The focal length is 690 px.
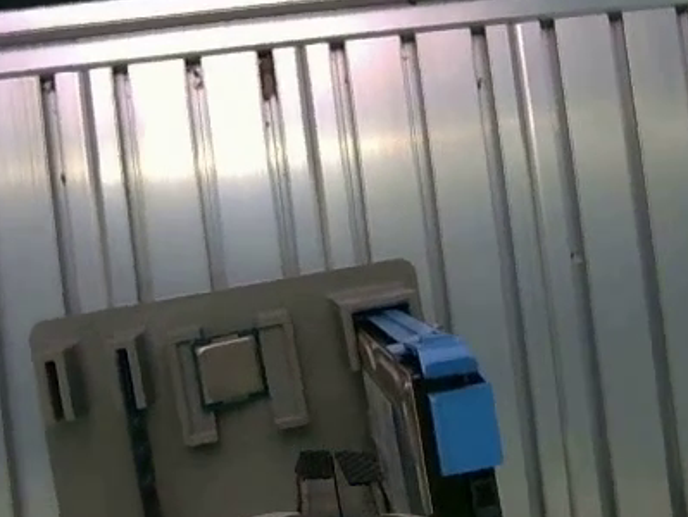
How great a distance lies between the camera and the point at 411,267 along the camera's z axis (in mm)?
374

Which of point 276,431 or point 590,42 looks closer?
point 276,431

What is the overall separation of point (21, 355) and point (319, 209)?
180 mm

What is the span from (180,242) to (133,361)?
7.0 centimetres

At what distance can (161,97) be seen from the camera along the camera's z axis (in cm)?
36.3

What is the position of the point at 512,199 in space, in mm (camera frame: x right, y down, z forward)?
(93, -34, 388)

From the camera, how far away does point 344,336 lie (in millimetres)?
352

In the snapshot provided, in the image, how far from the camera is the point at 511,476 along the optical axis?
1.279ft

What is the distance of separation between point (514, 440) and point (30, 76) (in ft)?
1.095

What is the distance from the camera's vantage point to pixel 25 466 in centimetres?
35.9

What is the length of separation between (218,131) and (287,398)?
0.147 m

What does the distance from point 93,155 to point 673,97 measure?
1.075 ft

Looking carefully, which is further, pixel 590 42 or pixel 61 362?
pixel 590 42

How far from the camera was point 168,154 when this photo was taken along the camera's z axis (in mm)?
365

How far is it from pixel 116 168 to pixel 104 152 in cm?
1.1

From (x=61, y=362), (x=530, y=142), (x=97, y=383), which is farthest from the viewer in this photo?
(x=530, y=142)

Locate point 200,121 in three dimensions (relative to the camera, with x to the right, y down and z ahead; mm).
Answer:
(-80, -76, 372)

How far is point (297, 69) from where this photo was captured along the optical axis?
0.371m

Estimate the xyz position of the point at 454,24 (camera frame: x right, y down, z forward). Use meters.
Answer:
(0.061, -0.131, 0.381)

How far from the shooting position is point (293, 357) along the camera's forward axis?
14.07 inches

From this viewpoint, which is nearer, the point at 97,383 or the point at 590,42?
the point at 97,383

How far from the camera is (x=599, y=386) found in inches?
15.64

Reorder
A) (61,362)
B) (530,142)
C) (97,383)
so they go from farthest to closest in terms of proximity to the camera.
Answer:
1. (530,142)
2. (97,383)
3. (61,362)
